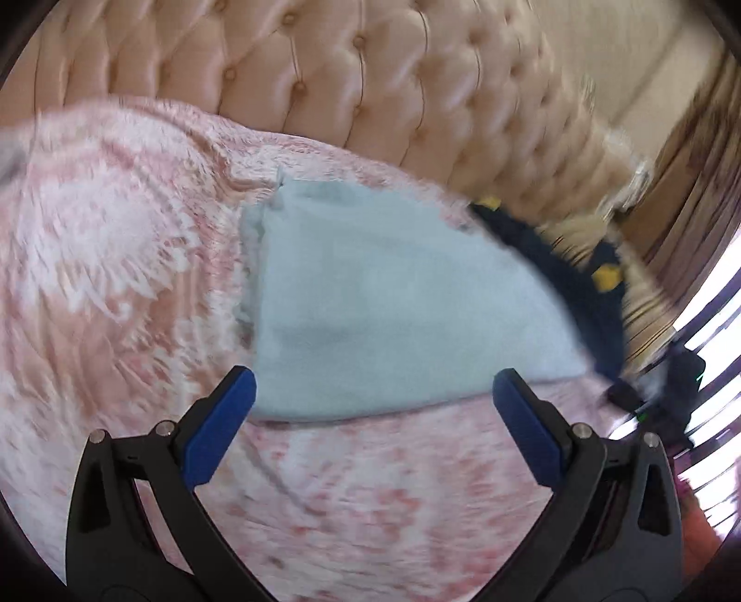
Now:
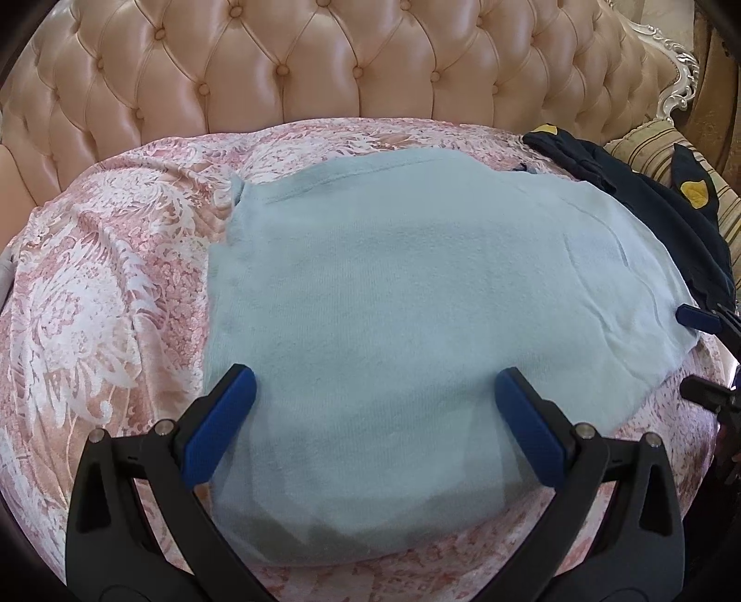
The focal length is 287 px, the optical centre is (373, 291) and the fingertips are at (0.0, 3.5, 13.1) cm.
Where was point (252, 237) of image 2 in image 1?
[282, 218]
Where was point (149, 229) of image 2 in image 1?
[181, 182]
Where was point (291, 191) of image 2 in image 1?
[314, 194]
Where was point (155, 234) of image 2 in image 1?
[187, 189]
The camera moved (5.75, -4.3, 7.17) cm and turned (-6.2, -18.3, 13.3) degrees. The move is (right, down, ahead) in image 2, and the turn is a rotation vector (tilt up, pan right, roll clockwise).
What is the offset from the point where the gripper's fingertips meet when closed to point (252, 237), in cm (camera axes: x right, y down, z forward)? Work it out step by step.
In image 1: (282, 218)
Lens distortion: small
Without the rotation = (282, 218) rotated by (6.2, 18.3, -13.3) degrees = (357, 201)
Disparity in x = 357 − 252 = 105 px
Pixels from centre = 357 − 373 = -16 px
Depth = (focal length × move right − pixels from centre × move ahead) ÷ disparity = (287 × 5.75 − (-16) × 7.17) ÷ 105 = (1650.25 − (-114.72)) ÷ 105 = 1764.97 ÷ 105 = 16.8 cm
Right of the camera ≈ -7.6 cm
Down from the camera ≈ -3.5 cm
Offset = (right, down, depth) − fingertips = (-7.6, -3.5, 16.8) − (0.0, 3.5, 13.1) = (-7.6, -7.0, 3.7) cm
Would the fingertips close on that exact spot? no
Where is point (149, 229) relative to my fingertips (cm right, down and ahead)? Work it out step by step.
In image 1: (181, 182)
Lens distortion: significant, but it mostly cancels in the depth
Without the rotation = (181, 182) rotated by (6.2, 18.3, -13.3) degrees = (269, 197)
Disparity in x = 269 − 149 = 120 px
Pixels from centre = 269 − 373 = -104 px
Depth = (focal length × move right − pixels from centre × move ahead) ÷ disparity = (287 × 5.75 − (-104) × 7.17) ÷ 120 = (1650.25 − (-745.68)) ÷ 120 = 2395.93 ÷ 120 = 20.0 cm
Right of the camera ≈ -20.6 cm
Down from the camera ≈ -5.7 cm
Offset = (right, down, depth) − fingertips = (-20.6, -5.7, 20.0) − (0.0, 3.5, 13.1) = (-20.6, -9.2, 6.9) cm
Would the fingertips close on that exact spot? no
